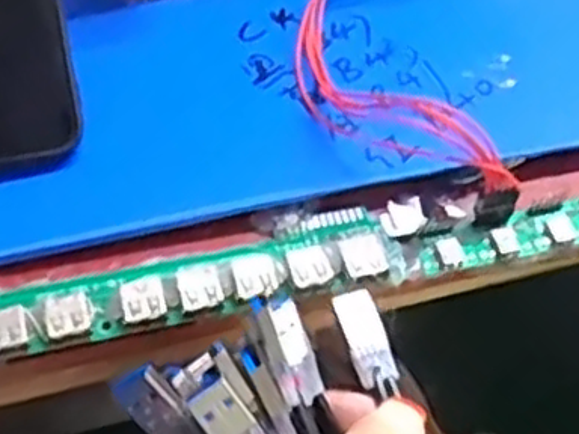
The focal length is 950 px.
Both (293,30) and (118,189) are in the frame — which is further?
(293,30)

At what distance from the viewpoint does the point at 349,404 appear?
278mm

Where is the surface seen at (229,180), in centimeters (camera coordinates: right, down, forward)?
(-2.1, -1.3, 33.0)

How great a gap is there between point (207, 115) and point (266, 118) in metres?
0.022

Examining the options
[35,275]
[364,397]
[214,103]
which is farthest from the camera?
[214,103]

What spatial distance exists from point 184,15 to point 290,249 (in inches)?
5.07

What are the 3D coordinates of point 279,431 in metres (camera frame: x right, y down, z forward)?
(-0.003, 0.056, 0.248)

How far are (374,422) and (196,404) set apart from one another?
0.054 meters

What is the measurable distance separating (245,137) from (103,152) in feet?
0.167

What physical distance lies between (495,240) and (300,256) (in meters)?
0.067

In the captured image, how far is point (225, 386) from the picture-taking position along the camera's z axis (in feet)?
0.789

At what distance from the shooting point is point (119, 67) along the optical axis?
1.198 ft

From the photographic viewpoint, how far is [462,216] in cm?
32.5

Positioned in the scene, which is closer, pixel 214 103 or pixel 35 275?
pixel 35 275

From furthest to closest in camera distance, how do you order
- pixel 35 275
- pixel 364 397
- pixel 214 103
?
pixel 214 103 → pixel 35 275 → pixel 364 397

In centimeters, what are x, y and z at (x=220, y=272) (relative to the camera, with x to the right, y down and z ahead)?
(-2.2, 1.8, 30.3)

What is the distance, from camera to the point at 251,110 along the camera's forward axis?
349mm

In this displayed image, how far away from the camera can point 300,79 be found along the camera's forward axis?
35.7cm

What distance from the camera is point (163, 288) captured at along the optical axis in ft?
0.979

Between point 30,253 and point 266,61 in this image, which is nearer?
point 30,253

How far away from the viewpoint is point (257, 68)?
14.37 inches

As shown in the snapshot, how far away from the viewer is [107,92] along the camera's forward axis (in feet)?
1.162
